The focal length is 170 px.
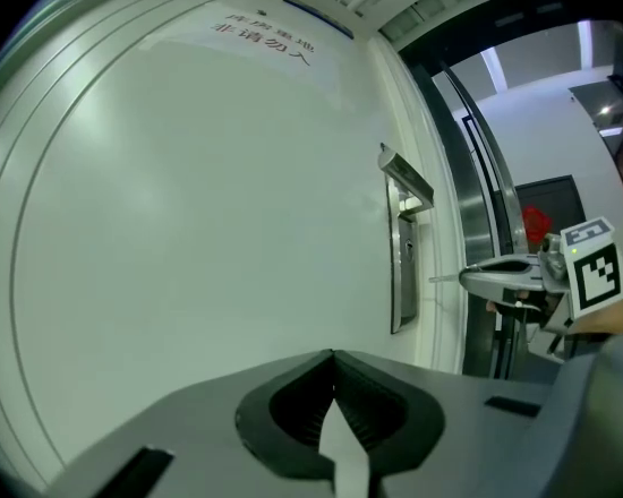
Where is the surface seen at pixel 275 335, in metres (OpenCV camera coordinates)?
(-0.034, 0.078, 0.143)

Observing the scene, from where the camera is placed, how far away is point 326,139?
214mm

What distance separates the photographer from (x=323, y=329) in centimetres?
16.6

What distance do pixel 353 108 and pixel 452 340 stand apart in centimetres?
49.2

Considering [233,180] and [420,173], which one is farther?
[420,173]

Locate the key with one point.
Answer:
[445,277]

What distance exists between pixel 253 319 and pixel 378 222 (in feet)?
0.676

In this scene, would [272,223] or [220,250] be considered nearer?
[220,250]

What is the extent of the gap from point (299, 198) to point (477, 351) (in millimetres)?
636

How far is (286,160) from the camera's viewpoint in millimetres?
179

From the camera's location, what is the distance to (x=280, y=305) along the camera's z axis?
0.495 feet

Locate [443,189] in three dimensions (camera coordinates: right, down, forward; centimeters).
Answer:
(28.9, -14.0, 30.8)

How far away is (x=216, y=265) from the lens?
132 mm

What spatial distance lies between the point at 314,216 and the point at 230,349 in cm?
15.0

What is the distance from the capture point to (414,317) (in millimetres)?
244

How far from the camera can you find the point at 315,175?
194 millimetres

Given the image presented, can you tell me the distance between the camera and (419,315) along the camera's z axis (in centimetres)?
25.4

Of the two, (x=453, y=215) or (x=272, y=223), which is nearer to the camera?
(x=272, y=223)
